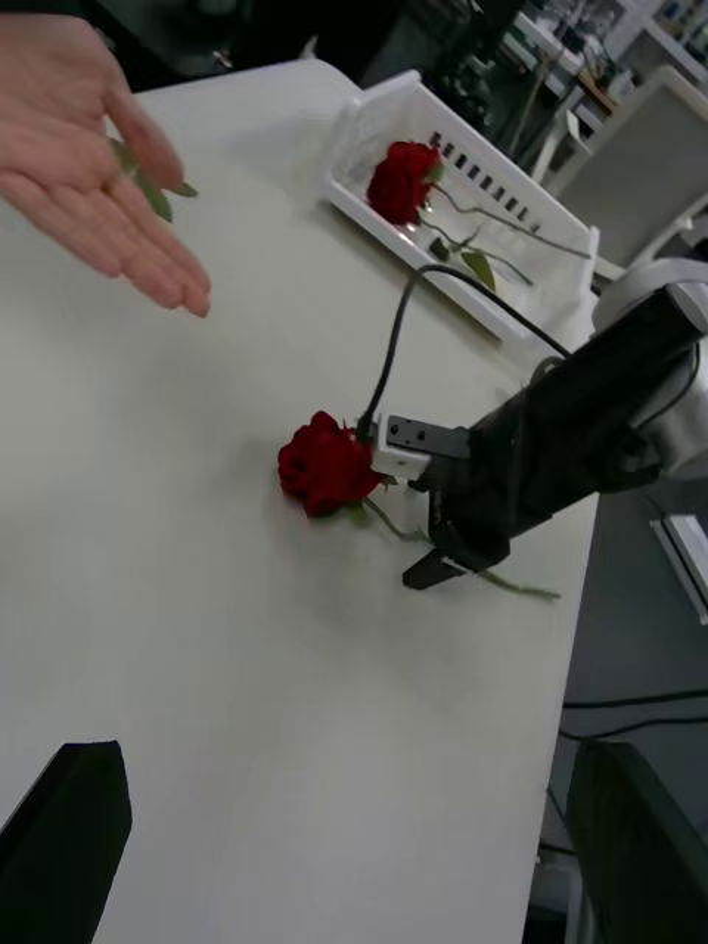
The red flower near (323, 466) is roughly 7.7cm across.
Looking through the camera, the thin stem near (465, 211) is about 90.6cm away.
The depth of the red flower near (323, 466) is 44.3cm.
